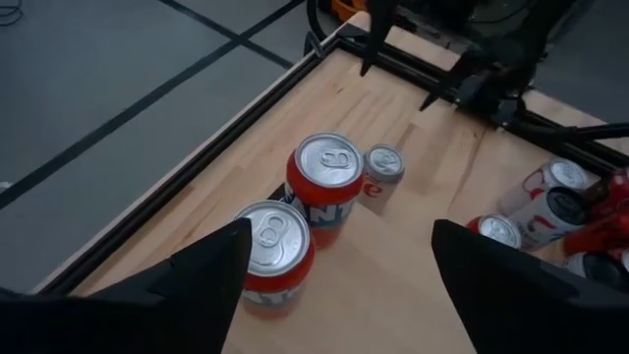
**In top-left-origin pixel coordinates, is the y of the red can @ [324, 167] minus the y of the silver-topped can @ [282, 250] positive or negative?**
negative

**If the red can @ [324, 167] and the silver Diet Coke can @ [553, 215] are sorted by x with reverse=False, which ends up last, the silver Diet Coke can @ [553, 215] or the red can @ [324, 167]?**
the silver Diet Coke can

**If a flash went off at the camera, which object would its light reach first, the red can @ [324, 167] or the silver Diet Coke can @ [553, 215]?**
the red can

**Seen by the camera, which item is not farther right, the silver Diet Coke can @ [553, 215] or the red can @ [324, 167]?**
the red can

